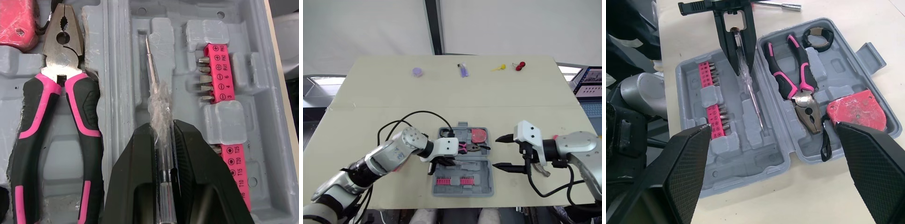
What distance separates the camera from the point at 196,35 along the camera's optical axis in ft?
0.466

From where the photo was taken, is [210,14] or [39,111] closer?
[39,111]

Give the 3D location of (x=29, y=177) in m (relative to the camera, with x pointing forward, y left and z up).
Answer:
(0.112, 0.074, -0.041)

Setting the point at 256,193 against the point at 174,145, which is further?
the point at 256,193

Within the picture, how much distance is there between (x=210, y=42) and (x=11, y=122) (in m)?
0.152

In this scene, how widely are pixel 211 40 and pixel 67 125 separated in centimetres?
12.5

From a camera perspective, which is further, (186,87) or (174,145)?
(186,87)

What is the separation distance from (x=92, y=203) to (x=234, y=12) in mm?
190

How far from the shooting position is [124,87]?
126 mm

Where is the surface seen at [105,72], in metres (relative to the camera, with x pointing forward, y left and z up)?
(0.129, 0.030, 0.028)

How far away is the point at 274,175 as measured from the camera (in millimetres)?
134

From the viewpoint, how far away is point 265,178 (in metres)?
0.138

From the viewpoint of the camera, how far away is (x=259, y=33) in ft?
0.490

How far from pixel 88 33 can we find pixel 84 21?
0.034 ft

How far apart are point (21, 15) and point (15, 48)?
0.023 m

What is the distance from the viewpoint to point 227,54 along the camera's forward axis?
0.141 meters

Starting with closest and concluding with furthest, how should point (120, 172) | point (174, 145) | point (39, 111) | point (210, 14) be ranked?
point (120, 172) → point (174, 145) → point (39, 111) → point (210, 14)

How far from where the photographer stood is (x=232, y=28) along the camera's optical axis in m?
0.155

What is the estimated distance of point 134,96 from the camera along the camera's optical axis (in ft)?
0.421

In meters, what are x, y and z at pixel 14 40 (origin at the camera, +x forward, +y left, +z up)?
(0.125, 0.093, 0.050)

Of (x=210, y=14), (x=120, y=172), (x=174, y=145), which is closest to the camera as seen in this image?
(x=120, y=172)

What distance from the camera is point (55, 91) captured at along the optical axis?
12.0cm

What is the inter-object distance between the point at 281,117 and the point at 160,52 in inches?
4.00
